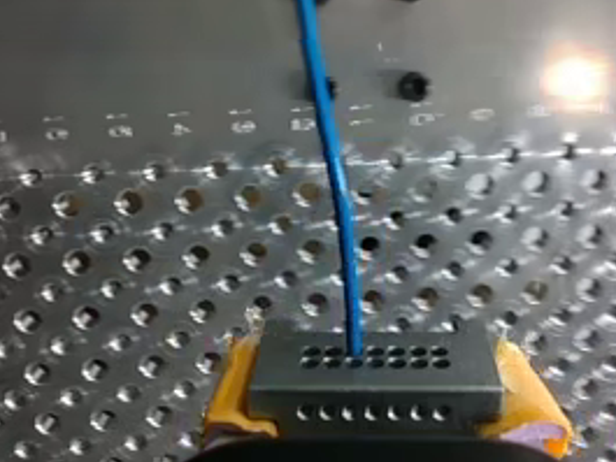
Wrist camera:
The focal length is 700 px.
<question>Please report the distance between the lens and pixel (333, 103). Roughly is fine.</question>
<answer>about 23 cm</answer>
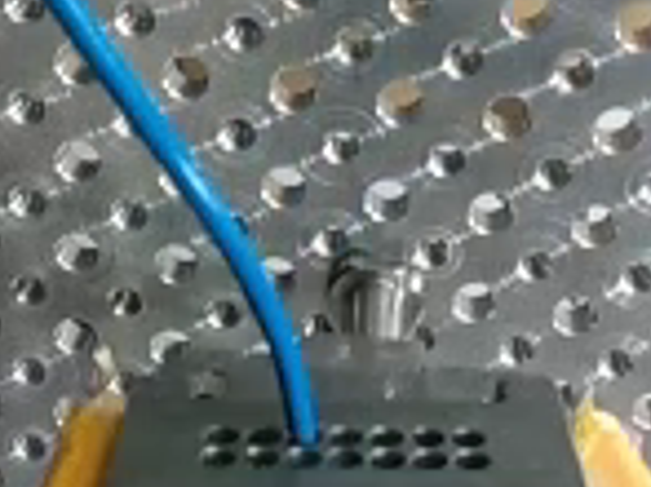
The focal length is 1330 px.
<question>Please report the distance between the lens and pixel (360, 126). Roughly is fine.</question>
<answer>about 25 cm</answer>
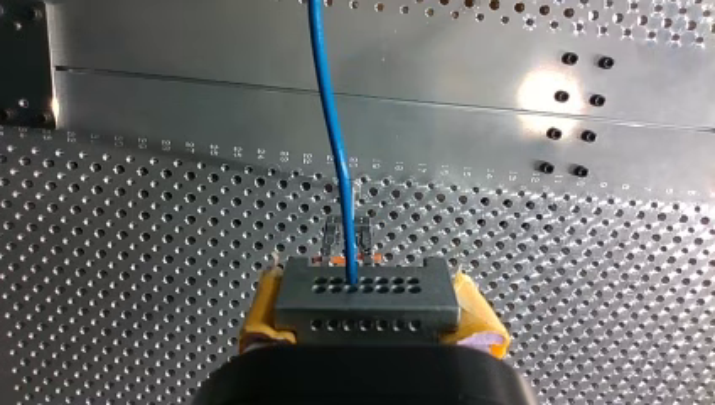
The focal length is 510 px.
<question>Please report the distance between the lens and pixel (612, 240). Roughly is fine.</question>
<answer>about 46 cm</answer>
